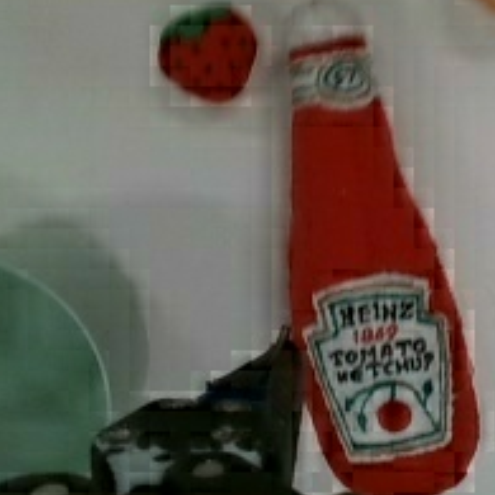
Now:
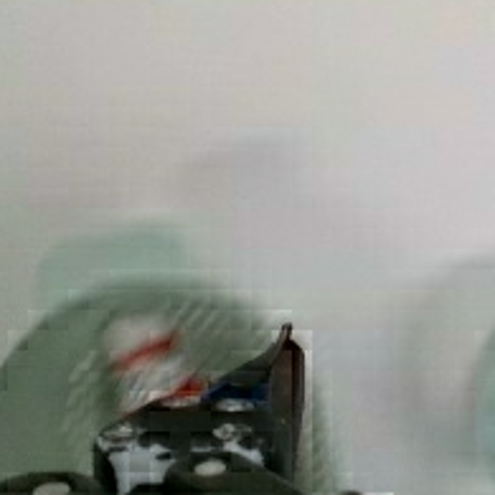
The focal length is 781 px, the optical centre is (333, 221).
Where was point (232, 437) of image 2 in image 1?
on the gripper
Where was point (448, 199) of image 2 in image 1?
out of view
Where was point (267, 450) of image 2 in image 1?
on the gripper
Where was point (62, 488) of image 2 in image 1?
on the gripper
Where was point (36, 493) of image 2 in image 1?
on the gripper
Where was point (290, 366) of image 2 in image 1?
on the gripper
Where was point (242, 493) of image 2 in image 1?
on the gripper
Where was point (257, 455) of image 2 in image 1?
on the gripper
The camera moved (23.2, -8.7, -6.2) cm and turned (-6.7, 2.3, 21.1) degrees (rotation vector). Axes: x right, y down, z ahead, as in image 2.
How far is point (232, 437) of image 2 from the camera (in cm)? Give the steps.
Match in image 1: it moves with the camera, so can't triangulate
Estimated depth ~ 11.1 cm
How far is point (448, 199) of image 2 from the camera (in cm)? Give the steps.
Match in image 1: out of view, so can't triangulate
Estimated depth ~ 41.3 cm
